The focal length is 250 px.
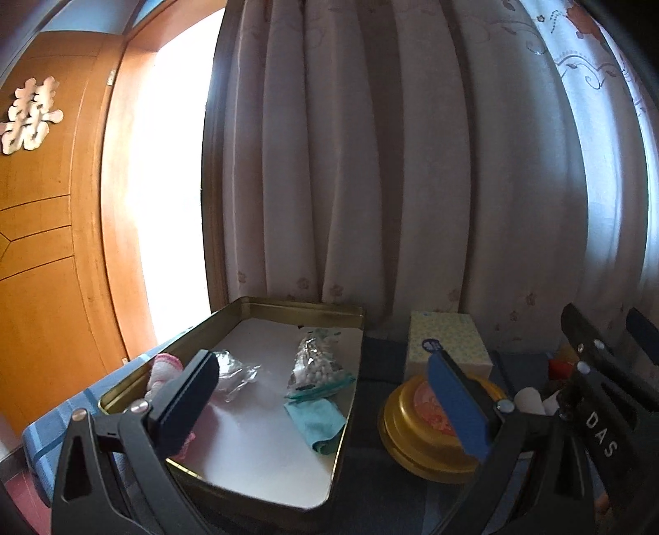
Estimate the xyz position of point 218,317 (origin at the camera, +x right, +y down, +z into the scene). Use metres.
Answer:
(-0.144, 0.050, 0.322)

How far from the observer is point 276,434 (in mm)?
182

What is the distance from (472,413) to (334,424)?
13.1cm

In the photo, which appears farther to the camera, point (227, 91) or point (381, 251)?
point (227, 91)

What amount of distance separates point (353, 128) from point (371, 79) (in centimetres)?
8.8

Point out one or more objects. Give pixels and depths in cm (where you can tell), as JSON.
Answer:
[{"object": "pink lid", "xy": [432, 420], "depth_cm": 14.3}, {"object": "gold tin tray", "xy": [304, 475], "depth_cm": 14.3}, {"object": "wooden door", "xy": [41, 247]}, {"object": "tissue box", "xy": [447, 344]}, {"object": "teal cloth", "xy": [315, 420], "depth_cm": 17.9}]

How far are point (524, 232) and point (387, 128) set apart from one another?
22.4 centimetres

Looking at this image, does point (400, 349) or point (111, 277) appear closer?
point (400, 349)

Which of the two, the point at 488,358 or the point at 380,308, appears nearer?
the point at 488,358

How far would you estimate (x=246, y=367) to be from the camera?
25.9 centimetres

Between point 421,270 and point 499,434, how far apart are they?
285mm

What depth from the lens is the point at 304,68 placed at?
26.9 cm

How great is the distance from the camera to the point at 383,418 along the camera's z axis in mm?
167

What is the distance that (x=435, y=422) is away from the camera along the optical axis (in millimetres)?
141

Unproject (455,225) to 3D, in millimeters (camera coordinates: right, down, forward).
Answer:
(165, -68, 278)

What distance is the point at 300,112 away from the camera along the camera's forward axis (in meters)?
0.29

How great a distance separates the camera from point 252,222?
0.35m

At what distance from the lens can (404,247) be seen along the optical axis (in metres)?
0.31
